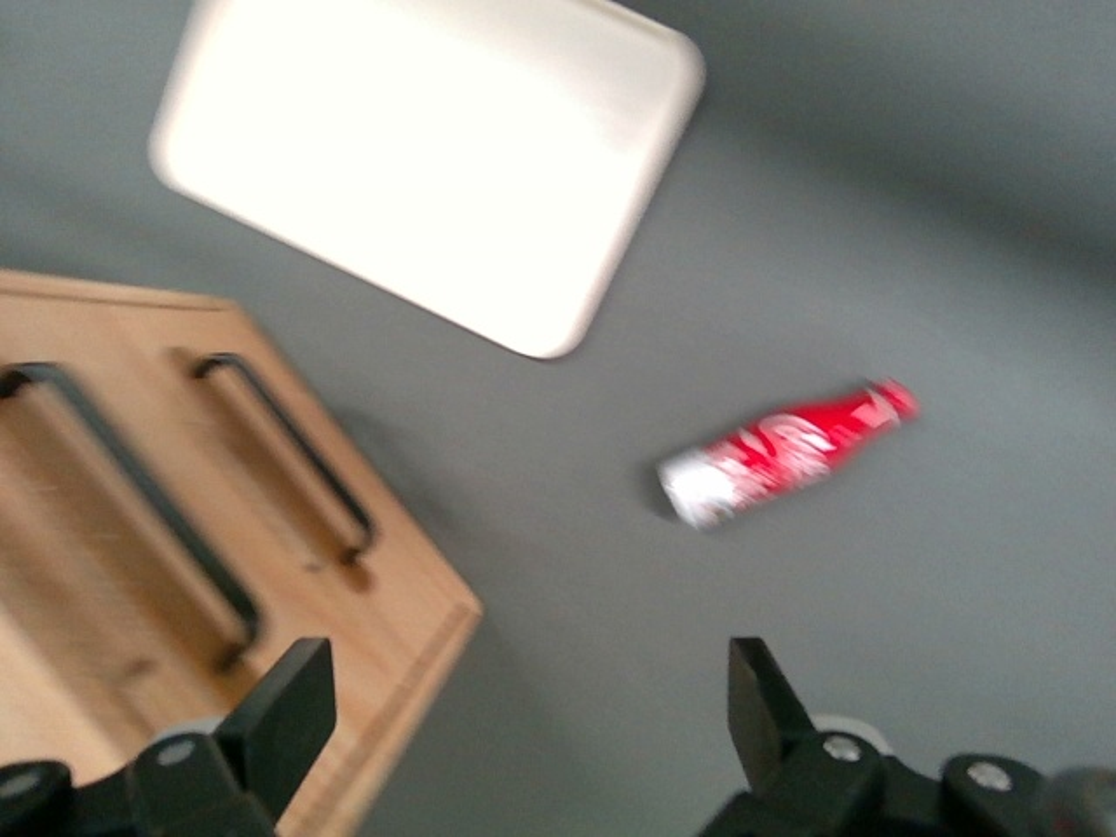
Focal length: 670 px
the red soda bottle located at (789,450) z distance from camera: 0.507 m.
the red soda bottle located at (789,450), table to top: 0.039 m.
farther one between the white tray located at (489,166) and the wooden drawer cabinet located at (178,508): The white tray.
